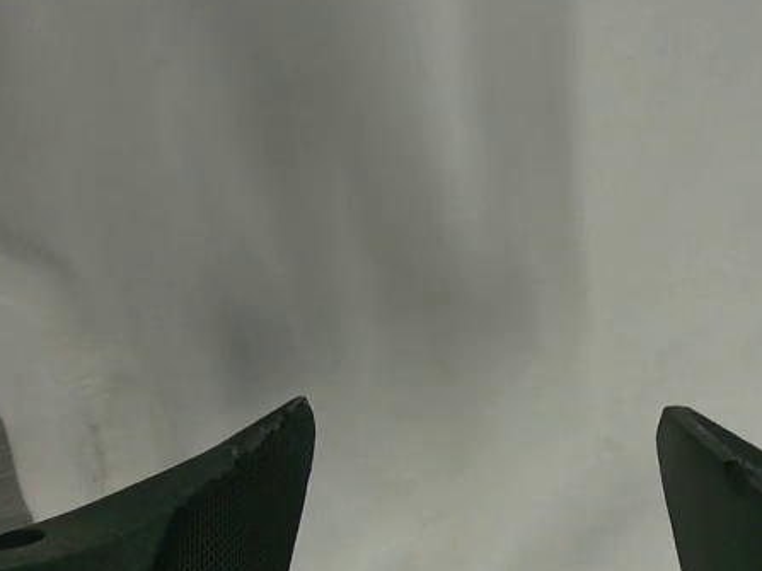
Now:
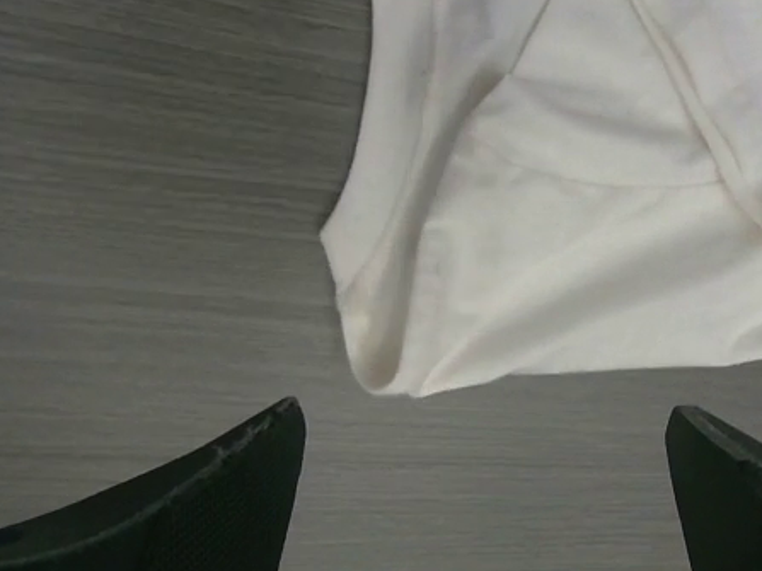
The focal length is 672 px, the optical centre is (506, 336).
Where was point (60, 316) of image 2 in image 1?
out of view
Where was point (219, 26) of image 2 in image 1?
out of view
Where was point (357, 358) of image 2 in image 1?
hidden
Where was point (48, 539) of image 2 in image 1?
on the gripper
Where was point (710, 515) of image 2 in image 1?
on the gripper
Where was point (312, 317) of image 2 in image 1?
hidden
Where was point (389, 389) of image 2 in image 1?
out of view
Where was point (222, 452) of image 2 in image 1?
on the gripper
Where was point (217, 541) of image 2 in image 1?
on the gripper
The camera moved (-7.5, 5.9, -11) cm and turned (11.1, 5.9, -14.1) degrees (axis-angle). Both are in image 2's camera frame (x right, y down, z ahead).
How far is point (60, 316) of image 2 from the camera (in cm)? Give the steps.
Match in image 1: out of view, so can't triangulate
Depth by eye ≈ 24.3 cm
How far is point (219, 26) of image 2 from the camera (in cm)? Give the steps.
Match in image 1: out of view, so can't triangulate
Depth by eye ≈ 22.8 cm
